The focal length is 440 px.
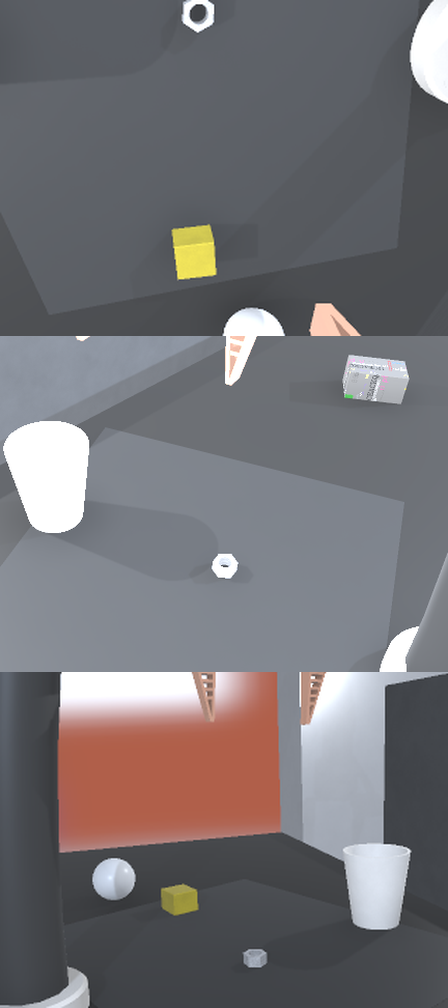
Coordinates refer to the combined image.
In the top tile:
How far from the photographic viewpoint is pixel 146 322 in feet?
1.380

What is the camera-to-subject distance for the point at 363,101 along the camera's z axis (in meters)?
0.354

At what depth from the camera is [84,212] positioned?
1.162 ft

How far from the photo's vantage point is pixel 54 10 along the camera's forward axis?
0.285 meters

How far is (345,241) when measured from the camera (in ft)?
1.357

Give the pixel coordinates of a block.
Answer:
(194, 251)

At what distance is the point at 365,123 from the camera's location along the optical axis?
0.363 meters

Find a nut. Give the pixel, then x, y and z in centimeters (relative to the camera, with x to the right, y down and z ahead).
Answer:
[205,20], at (-1.4, -9.6, 29.9)

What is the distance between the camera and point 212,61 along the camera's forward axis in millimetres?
319

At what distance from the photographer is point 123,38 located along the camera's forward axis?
301mm
